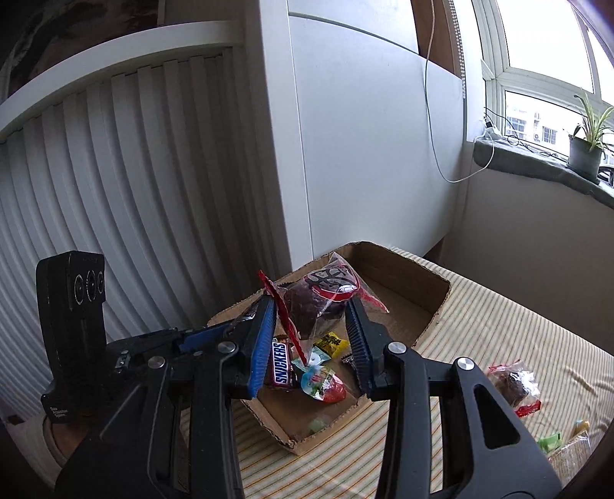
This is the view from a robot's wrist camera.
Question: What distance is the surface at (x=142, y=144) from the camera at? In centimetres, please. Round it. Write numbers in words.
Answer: Twenty-four centimetres

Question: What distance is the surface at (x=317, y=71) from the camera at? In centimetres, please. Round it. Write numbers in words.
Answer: Twenty-two centimetres

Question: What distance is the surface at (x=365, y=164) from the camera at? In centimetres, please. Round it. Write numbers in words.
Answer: Thirty-two centimetres

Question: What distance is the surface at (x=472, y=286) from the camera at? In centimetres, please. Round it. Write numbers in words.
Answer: Thirty-one centimetres

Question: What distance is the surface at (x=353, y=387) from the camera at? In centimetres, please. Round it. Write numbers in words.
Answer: Twenty-one centimetres

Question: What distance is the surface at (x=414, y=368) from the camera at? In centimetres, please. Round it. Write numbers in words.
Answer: Six centimetres

